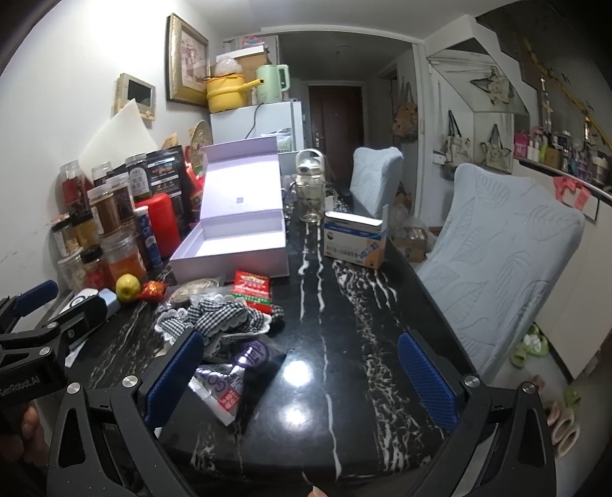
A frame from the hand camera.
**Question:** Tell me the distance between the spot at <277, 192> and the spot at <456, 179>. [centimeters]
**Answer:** approx 53.1 cm

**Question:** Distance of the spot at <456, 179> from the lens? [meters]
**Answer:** Its depth is about 0.563 m.

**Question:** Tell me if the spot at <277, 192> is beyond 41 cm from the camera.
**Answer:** Yes

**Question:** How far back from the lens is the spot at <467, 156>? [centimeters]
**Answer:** About 168.8 cm from the camera.

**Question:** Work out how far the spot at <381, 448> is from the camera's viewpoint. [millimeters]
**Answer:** The spot at <381, 448> sits about 157 mm away.

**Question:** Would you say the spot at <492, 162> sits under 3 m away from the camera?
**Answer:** Yes

